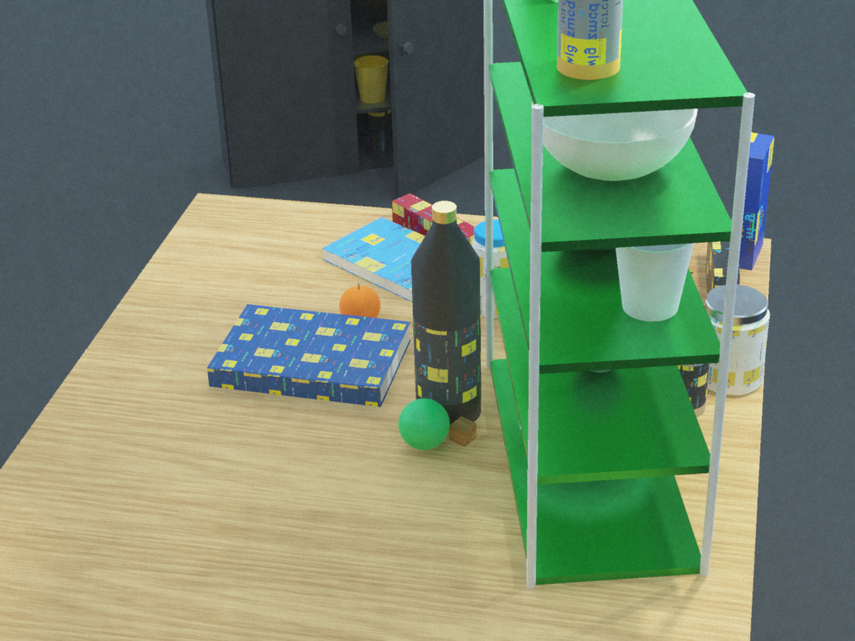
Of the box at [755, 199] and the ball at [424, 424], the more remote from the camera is the box.
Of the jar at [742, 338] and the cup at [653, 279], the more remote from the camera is the jar.
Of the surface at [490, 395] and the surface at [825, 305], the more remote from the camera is the surface at [825, 305].
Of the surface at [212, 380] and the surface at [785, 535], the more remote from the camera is the surface at [785, 535].
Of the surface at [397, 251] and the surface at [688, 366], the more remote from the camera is the surface at [397, 251].
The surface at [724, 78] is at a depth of 5 ft.
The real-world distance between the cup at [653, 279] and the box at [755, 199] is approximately 2 ft.
